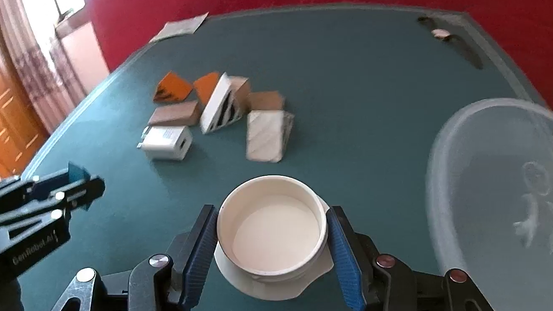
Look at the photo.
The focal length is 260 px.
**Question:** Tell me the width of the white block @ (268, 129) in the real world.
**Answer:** It measures about 1.5in.

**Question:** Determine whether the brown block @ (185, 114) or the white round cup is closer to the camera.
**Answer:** The white round cup is nearer the lens.

